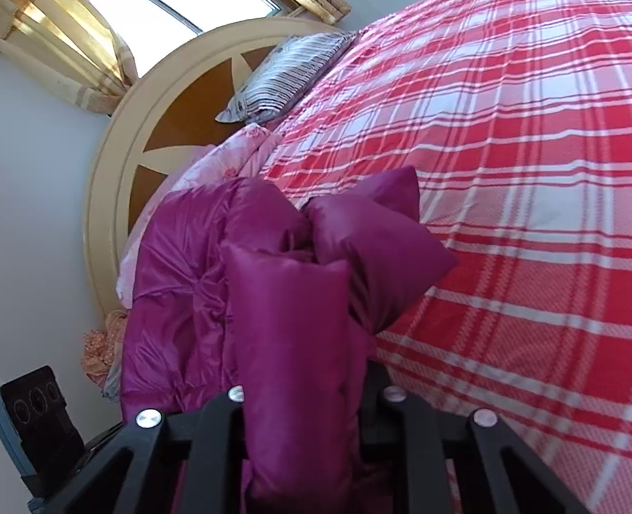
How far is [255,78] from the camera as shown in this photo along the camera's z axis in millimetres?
1037

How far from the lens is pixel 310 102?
0.789 meters

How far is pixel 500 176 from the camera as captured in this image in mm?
202

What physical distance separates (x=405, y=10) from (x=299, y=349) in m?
1.363

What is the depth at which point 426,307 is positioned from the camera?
0.188 meters

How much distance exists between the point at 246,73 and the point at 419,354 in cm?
135.8

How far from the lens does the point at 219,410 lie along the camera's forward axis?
71mm

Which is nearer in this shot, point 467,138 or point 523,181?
point 523,181

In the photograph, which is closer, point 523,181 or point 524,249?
point 524,249

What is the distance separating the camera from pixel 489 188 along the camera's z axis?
204 mm

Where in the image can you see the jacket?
[292,314]

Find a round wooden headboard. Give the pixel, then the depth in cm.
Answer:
(124, 161), 93.1 cm

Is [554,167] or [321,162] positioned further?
[321,162]

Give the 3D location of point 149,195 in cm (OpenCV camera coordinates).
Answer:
(-63.5, -23.6, 101.6)

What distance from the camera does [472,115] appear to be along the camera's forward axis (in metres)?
0.264

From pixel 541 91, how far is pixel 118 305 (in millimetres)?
1320

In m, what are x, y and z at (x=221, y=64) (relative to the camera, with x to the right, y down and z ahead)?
(-0.404, -0.828, 1.065)

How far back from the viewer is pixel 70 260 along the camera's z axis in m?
0.888

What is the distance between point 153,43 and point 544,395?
167.4cm
